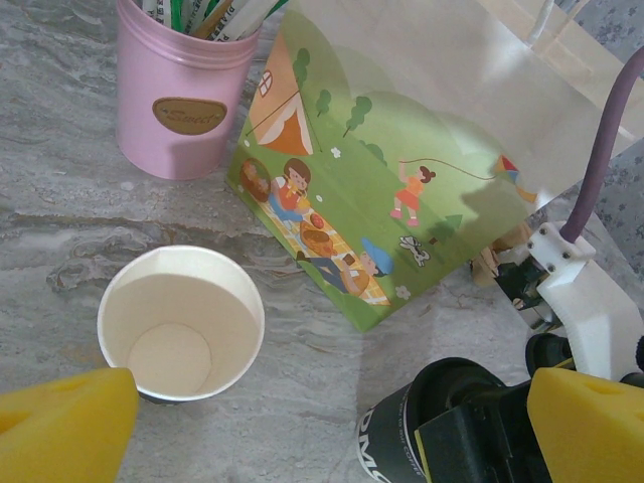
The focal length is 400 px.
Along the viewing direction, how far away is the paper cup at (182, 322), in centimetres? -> 31.1 cm
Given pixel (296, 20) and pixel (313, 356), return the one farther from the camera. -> pixel (313, 356)
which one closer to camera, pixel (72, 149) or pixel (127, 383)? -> pixel (127, 383)
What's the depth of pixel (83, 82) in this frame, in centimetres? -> 39.9 cm
